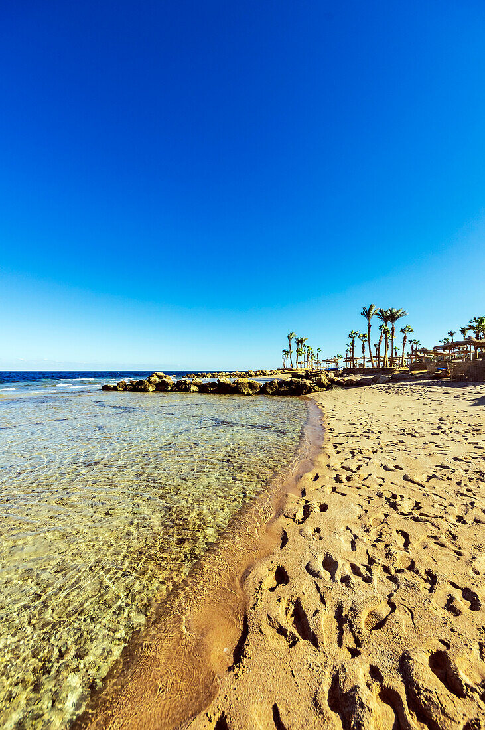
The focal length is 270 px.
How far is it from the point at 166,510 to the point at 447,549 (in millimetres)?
4170

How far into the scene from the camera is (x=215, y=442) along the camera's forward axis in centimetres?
906

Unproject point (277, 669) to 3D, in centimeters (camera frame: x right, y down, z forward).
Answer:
(28, 242, 217)

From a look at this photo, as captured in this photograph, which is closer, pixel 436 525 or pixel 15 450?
pixel 436 525

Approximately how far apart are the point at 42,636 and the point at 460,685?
11.4 feet

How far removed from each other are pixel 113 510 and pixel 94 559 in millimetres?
1308

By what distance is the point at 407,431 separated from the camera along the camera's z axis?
9047mm

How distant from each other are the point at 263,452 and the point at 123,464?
382 cm

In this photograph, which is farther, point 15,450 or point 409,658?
point 15,450

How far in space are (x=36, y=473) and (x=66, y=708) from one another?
592cm

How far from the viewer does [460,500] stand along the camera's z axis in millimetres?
4465

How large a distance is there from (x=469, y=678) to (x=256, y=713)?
1.53 metres

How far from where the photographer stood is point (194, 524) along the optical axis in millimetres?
4461

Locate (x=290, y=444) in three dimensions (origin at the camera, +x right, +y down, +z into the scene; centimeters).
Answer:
(154, 255, 869)

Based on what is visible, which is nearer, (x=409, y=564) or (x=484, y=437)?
(x=409, y=564)

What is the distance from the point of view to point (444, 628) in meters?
2.34

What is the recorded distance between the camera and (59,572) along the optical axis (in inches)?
134

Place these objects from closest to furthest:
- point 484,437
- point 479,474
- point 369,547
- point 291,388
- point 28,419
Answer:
1. point 369,547
2. point 479,474
3. point 484,437
4. point 28,419
5. point 291,388

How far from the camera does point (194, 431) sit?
10.8 meters

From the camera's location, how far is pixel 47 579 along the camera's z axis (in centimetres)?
329

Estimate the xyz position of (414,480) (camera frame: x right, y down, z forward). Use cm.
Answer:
(334, 225, 530)

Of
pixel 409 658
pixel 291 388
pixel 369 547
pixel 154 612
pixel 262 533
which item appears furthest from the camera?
pixel 291 388

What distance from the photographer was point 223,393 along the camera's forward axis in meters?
28.0
